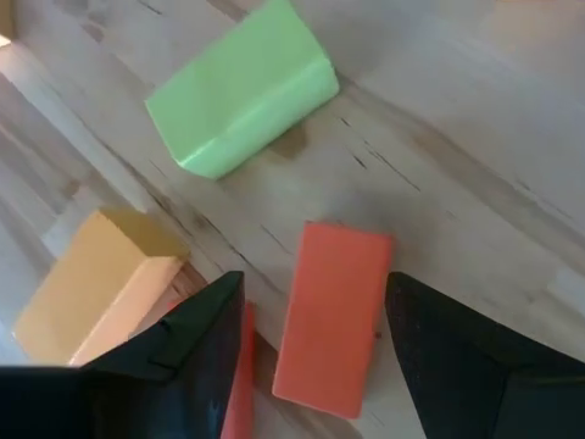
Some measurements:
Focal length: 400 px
farther from camera (the spot at (131, 139) vs the red oblong brick at pixel (334, 311)) = The spot at (131, 139).
the spot at (416, 327) distance to camera = 8.8 centimeters.
distance from camera to the orange brick at pixel (101, 287) = 13.8 centimeters.
the orange brick at pixel (101, 287) → the spot at (488, 387) length = 12.4 centimeters.
the green brick at pixel (243, 92) range from camera = 12.6 centimeters.
